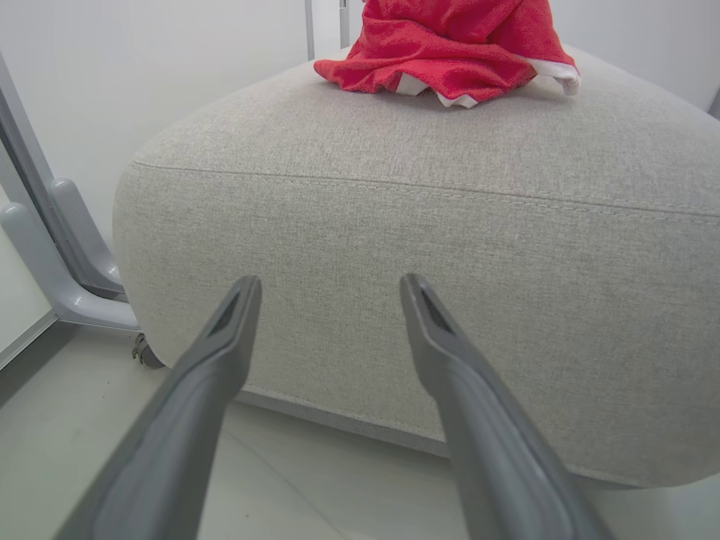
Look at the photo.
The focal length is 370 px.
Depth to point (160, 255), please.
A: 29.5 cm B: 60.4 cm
A
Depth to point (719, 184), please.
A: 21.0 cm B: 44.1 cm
A
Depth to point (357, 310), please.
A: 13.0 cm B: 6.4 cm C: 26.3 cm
C
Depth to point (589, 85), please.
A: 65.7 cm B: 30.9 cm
B
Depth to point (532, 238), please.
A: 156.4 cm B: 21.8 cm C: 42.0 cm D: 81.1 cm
B
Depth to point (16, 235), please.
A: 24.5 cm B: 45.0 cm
B
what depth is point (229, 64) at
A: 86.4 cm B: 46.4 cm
A
